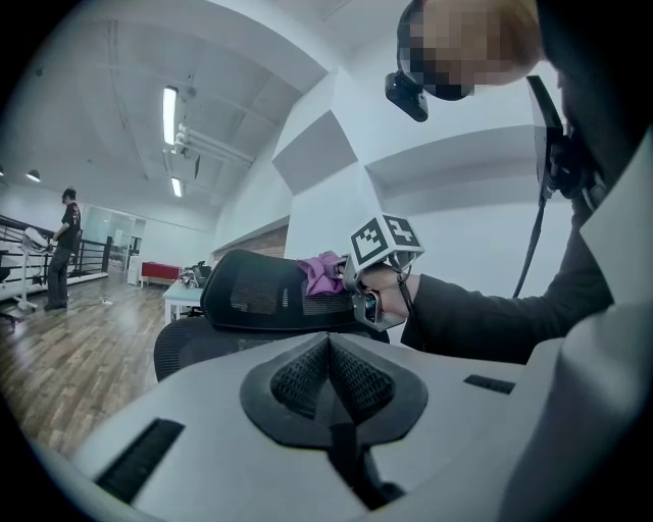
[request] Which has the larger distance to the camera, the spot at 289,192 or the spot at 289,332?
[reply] The spot at 289,192 is farther.
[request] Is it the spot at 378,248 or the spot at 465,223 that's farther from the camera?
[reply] Farther: the spot at 465,223
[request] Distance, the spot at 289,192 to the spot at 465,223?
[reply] I get 100.3 cm.
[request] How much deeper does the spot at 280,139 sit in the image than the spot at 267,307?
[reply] The spot at 280,139 is farther by 43.2 cm.
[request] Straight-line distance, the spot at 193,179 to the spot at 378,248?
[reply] Best guess: 447.4 cm.
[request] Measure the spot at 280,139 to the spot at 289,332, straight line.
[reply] Looks like 93.8 cm.
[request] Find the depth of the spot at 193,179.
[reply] I'd say 271.7 cm.
